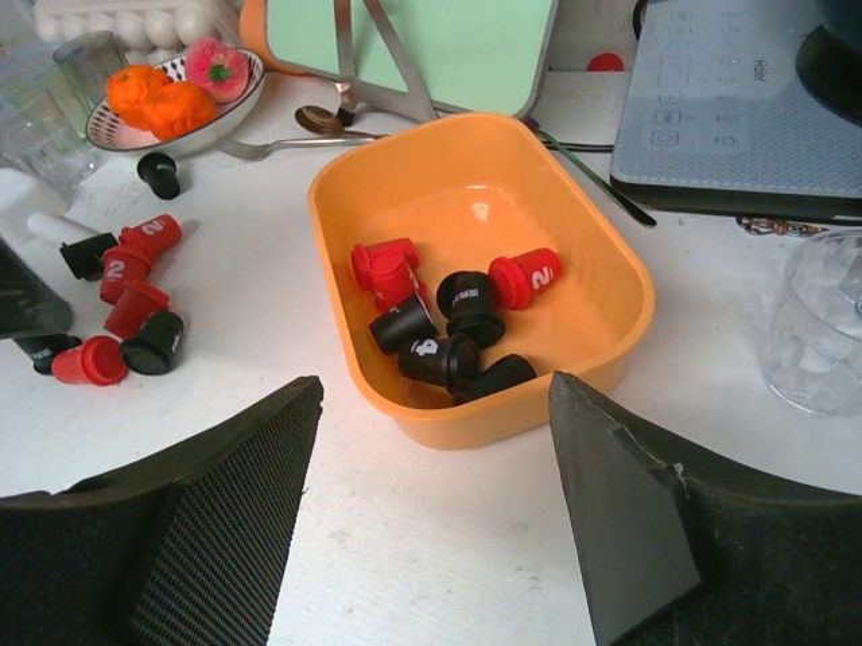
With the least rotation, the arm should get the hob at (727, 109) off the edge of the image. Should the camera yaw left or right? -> left
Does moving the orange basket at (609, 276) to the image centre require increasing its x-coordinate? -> no
